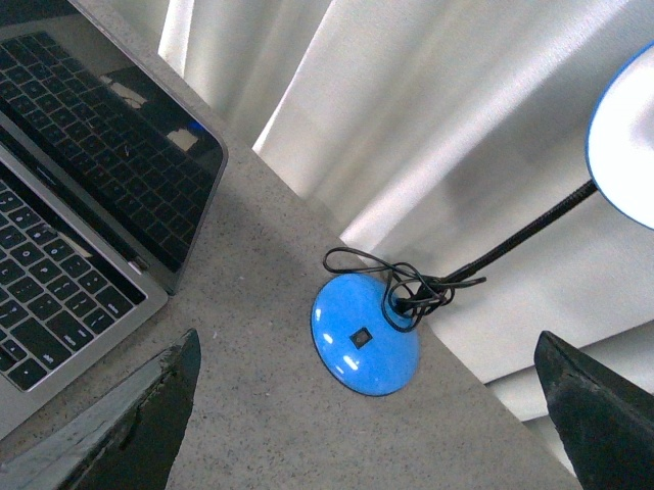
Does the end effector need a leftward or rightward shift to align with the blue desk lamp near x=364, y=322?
From what I can see, right.

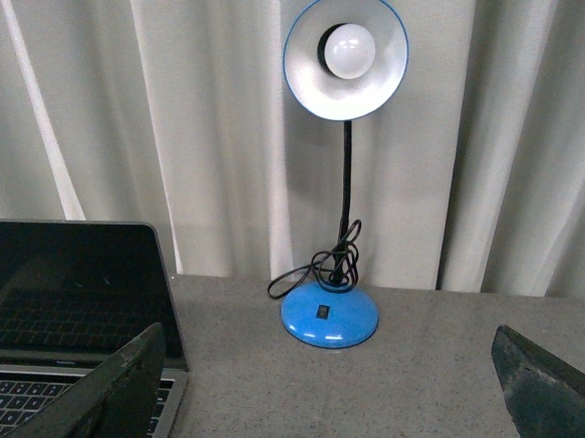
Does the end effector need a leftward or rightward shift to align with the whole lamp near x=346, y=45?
From what I can see, right.

